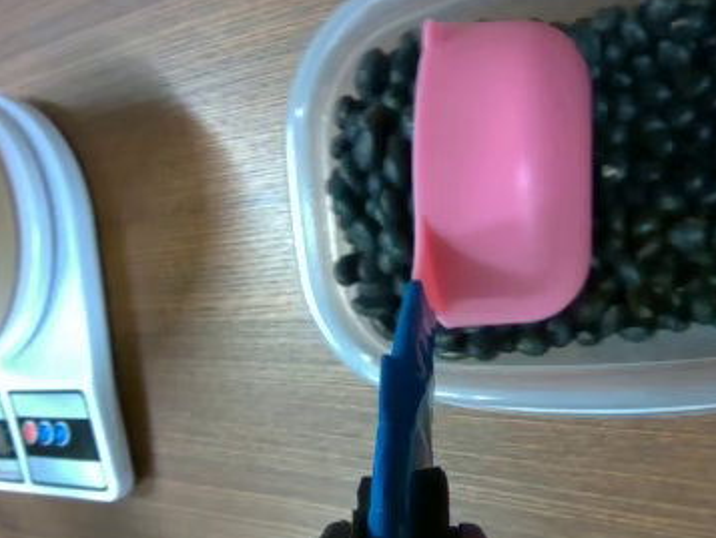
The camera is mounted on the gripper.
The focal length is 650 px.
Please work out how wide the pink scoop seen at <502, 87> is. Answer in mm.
It measures about 39 mm.
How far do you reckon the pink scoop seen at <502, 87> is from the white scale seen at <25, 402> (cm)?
I'd say 32.5 cm.
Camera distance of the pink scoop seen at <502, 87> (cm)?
The pink scoop seen at <502, 87> sits about 13.7 cm away.
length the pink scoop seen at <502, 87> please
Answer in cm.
Maybe 6.6 cm.
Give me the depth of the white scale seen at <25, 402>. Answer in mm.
Its depth is about 349 mm.
